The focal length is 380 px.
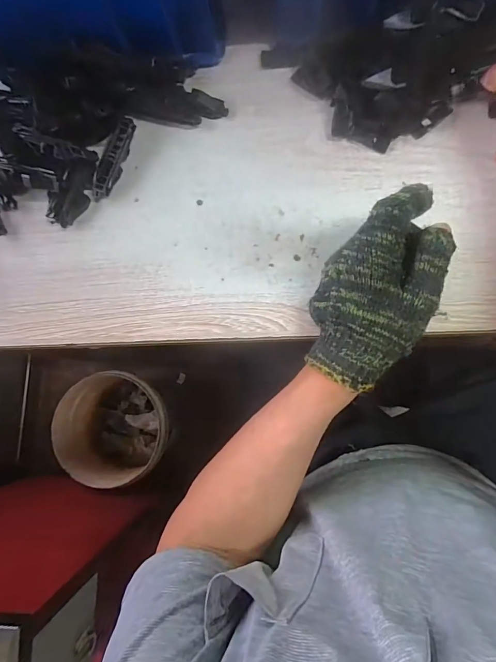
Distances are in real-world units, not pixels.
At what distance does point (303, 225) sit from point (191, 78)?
0.20 meters

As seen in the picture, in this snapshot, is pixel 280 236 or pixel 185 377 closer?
pixel 280 236

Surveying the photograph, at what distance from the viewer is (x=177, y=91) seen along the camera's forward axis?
390mm

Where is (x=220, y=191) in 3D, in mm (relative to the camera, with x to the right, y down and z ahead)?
(-28, -141, 389)

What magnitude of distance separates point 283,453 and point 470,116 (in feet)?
1.19

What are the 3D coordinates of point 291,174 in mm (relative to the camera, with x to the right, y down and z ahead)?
(43, -156, 382)

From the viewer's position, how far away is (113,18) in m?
0.35

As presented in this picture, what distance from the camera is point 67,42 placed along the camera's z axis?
0.37 m

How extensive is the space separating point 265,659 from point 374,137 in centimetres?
41.8

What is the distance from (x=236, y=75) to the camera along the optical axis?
1.317 feet

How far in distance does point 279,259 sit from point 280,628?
287mm

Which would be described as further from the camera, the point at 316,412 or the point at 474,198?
the point at 474,198

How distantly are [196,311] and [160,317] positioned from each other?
36 millimetres

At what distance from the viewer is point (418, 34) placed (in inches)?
13.47

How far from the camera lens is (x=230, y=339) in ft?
1.21

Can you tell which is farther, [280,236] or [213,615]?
[280,236]

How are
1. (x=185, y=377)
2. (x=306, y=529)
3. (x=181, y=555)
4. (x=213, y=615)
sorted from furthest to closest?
(x=185, y=377) → (x=306, y=529) → (x=181, y=555) → (x=213, y=615)

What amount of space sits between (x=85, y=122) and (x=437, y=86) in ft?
1.11

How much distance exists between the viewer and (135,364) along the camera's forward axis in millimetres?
1038

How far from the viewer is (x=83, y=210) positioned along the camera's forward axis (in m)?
0.40

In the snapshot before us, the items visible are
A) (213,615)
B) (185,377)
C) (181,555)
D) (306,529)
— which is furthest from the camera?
(185,377)

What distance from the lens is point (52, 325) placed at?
1.290ft

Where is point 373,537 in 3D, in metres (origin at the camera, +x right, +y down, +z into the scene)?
(0.094, 0.155, 0.289)
